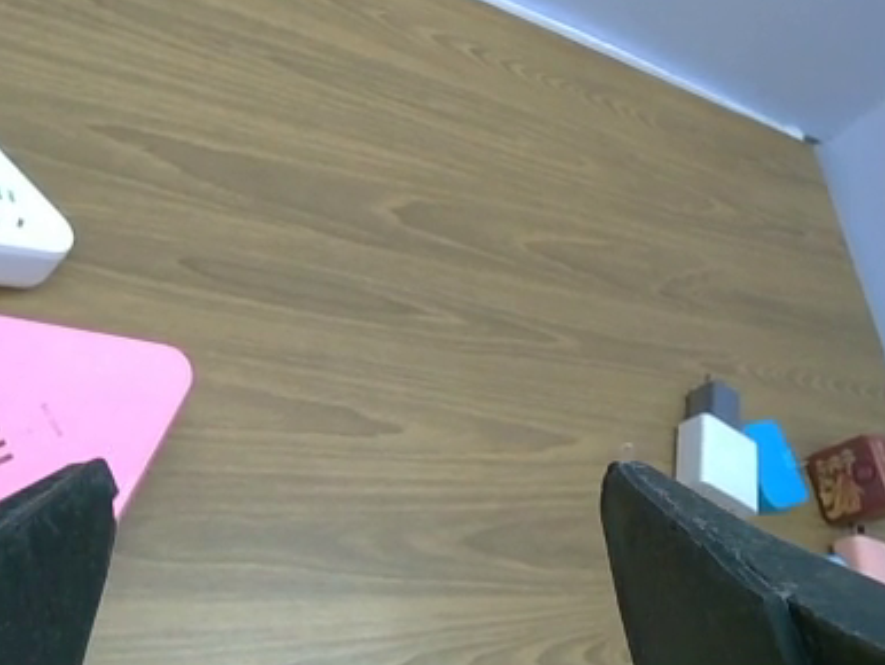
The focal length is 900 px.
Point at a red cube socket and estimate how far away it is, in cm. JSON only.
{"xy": [870, 473], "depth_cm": 65.8}
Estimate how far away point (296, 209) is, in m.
0.530
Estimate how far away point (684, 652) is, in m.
0.113
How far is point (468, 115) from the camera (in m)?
0.653
